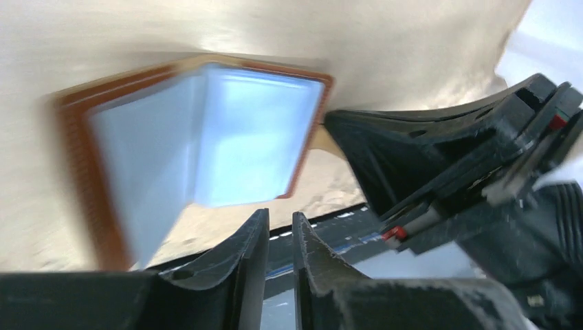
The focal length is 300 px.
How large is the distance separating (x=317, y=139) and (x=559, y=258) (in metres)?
0.152

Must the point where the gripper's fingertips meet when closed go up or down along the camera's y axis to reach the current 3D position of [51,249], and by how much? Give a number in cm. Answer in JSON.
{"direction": "down", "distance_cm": 2.8}

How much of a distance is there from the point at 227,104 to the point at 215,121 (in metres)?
0.012

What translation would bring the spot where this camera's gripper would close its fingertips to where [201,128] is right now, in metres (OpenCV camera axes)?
(-0.045, -0.046, 0.017)

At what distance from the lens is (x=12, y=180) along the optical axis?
0.149m

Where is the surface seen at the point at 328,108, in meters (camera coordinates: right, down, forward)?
(0.023, -0.042, 0.212)

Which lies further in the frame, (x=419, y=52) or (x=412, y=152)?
(x=419, y=52)

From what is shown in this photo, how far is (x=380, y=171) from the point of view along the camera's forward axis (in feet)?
0.596

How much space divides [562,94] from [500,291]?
135 mm

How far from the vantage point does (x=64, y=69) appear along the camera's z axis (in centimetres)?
12.9

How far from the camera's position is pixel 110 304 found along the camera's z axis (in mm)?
30

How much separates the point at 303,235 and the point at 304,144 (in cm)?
10.8

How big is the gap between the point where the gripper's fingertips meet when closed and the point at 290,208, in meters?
0.121

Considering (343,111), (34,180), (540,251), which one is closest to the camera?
(540,251)

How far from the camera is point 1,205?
0.155 metres

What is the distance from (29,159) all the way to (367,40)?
20.0 centimetres

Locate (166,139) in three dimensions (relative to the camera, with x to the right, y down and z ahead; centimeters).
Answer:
(-6.5, -1.4, 14.8)

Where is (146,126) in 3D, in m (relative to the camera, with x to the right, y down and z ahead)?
(-0.068, -0.018, 0.133)

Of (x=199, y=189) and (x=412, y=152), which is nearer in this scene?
(x=412, y=152)

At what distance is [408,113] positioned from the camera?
0.572ft

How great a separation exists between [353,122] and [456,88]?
136 mm

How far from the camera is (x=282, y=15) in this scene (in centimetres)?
15.5

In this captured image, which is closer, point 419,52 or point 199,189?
point 199,189

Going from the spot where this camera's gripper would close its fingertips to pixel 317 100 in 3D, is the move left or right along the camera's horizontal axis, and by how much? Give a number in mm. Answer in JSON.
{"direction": "right", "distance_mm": 22}

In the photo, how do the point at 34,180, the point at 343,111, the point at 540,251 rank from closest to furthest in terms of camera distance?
the point at 540,251 → the point at 34,180 → the point at 343,111

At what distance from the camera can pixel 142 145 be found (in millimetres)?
135

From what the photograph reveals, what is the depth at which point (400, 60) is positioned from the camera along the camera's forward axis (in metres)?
0.212
